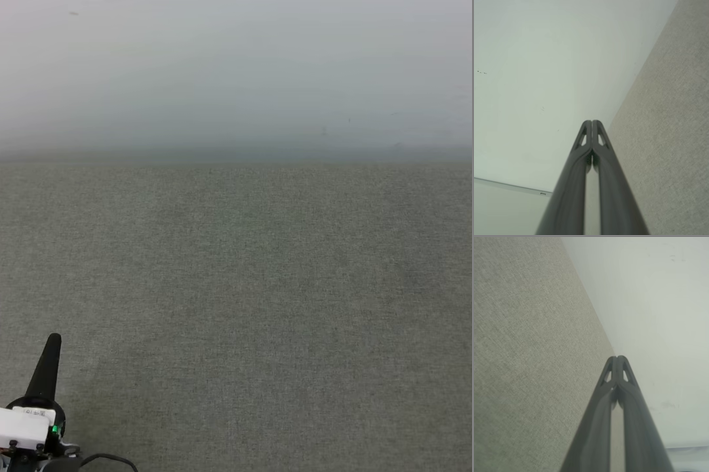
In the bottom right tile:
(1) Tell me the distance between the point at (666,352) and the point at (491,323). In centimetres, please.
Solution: 64.4 centimetres.
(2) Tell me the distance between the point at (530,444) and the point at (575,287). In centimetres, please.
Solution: 28.0 centimetres.
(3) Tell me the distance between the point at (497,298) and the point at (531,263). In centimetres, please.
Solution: 8.9 centimetres.
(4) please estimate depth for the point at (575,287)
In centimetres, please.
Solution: 33.4 centimetres.
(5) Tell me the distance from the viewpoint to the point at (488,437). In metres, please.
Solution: 0.153 metres.
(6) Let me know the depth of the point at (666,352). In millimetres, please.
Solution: 656 millimetres.
